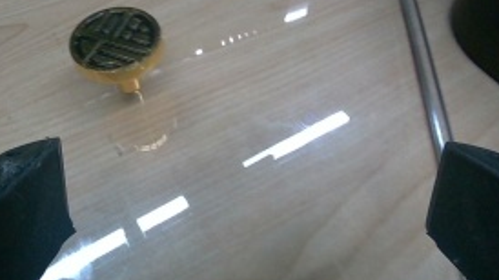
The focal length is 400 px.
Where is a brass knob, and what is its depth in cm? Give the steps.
Pixel: (115, 44)
Opposite edges: (75, 30), (159, 61)
Size in pixels = √((159 − 75)² + (61 − 30)²) = 90 px
True size ≈ 3.3 cm
Distance from the camera = focal length × true size ÷ size in pixels = 400 × 3.3 ÷ 90 = 14.7 cm
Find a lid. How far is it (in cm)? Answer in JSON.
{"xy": [250, 253], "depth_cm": 13.3}
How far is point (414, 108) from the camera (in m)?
0.16
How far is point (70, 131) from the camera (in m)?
0.16
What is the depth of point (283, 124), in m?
0.16
